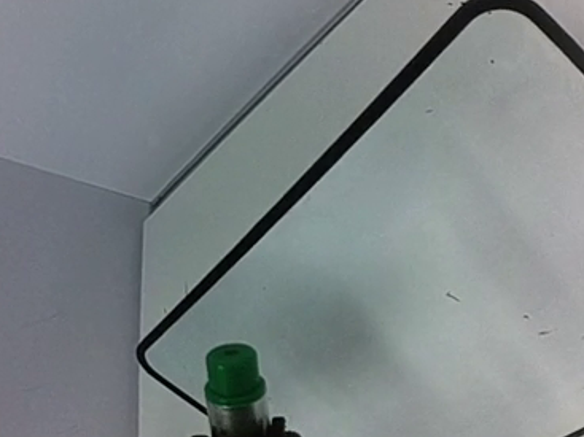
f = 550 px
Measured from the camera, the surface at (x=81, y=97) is 720 mm away.
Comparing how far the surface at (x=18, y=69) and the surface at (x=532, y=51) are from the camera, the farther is the surface at (x=18, y=69).
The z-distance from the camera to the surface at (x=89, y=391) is 752 mm.
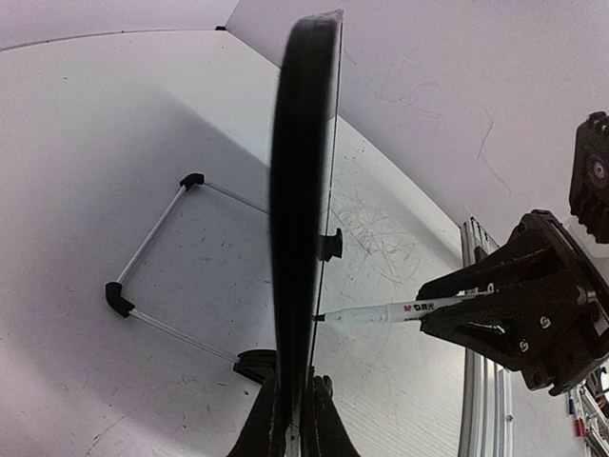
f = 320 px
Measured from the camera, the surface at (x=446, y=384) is 319 mm away.
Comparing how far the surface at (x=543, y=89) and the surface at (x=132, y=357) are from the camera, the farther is the surface at (x=543, y=89).
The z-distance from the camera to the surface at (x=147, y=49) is 429 mm.
